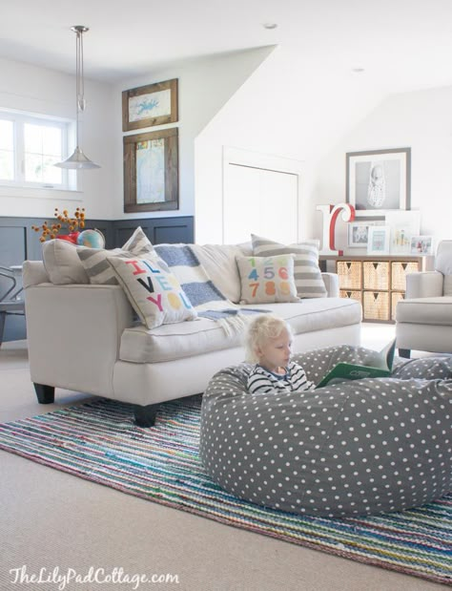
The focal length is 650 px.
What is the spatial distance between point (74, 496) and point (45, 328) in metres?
1.40

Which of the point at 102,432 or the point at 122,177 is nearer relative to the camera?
the point at 102,432

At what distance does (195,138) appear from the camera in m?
6.04

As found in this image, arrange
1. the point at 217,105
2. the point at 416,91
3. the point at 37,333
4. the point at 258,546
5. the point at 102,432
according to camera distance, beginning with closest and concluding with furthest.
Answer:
the point at 258,546, the point at 102,432, the point at 37,333, the point at 217,105, the point at 416,91

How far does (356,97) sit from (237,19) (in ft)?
8.08

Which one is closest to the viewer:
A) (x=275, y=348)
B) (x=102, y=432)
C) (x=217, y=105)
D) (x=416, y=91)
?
(x=275, y=348)

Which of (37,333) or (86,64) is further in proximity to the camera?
(86,64)

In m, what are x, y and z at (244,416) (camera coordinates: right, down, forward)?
(0.06, 0.38, 2.06)

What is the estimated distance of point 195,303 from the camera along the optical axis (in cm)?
373

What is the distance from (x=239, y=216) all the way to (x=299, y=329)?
2.96m

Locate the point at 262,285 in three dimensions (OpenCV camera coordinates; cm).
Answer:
(24, -6, 422)

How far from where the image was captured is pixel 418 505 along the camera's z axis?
1.95 metres

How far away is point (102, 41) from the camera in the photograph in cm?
539

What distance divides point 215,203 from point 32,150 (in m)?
1.78

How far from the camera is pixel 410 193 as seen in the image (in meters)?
7.21

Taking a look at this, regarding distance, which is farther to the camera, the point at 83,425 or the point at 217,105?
the point at 217,105

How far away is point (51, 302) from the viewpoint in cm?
331

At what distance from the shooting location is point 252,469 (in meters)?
1.99

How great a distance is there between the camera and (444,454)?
6.23 feet

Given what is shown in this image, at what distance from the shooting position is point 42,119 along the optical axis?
621 cm

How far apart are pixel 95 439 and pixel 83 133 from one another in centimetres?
440

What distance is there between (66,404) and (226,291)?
1323 mm

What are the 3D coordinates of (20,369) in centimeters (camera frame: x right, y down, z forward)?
(-140, 50, 445)
